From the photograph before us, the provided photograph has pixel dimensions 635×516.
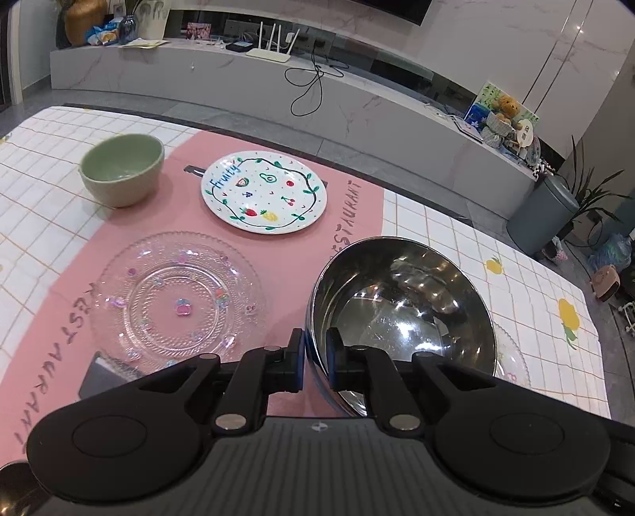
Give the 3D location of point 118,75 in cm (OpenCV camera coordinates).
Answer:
(-107.7, -102.0, 106.7)

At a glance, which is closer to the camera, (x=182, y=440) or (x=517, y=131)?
(x=182, y=440)

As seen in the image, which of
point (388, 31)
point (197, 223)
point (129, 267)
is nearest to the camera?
point (129, 267)

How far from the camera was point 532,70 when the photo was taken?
3.037ft

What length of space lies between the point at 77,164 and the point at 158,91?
1259mm

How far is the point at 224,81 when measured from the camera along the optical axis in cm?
110.2

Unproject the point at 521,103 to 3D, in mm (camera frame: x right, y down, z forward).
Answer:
(1041, -831, 1082)

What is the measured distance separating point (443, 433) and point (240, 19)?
1.661m

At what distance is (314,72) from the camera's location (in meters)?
1.042

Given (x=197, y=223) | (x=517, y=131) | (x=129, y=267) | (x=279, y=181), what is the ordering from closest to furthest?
(x=129, y=267) < (x=197, y=223) < (x=279, y=181) < (x=517, y=131)

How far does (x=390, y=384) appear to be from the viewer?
77 millimetres

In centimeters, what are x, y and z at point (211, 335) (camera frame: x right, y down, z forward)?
(-8.0, 5.2, 20.8)

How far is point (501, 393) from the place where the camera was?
62 mm

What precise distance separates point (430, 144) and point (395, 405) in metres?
1.347

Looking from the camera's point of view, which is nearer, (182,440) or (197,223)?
(182,440)

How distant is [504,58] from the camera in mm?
946

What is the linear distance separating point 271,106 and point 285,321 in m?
1.224

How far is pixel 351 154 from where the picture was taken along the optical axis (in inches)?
48.96

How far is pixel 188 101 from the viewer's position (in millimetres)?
1189

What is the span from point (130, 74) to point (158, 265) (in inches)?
61.18

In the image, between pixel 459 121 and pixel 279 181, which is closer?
pixel 279 181

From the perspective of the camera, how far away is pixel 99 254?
0.711ft

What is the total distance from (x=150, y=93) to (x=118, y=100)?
186mm
